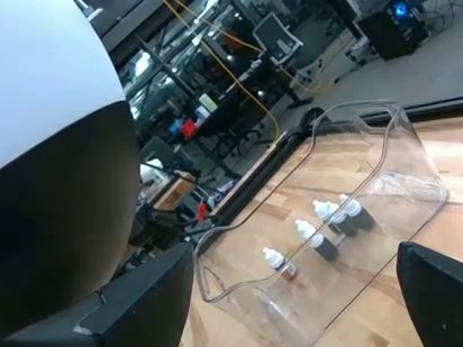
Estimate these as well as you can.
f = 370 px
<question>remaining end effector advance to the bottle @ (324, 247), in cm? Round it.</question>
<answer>28 centimeters.</answer>
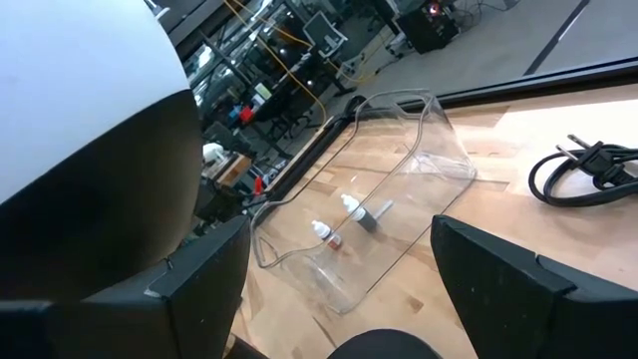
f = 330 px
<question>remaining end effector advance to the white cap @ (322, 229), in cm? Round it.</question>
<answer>30 centimeters.</answer>
